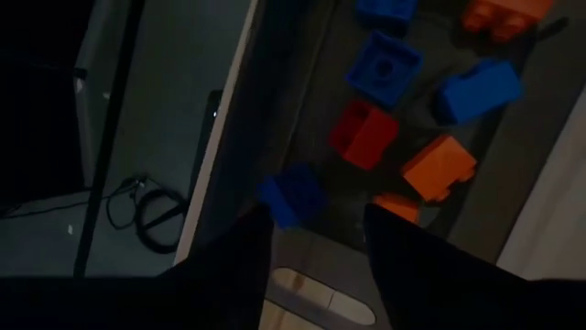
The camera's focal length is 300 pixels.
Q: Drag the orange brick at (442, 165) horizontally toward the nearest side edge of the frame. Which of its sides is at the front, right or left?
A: right
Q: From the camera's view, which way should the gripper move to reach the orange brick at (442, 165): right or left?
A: right
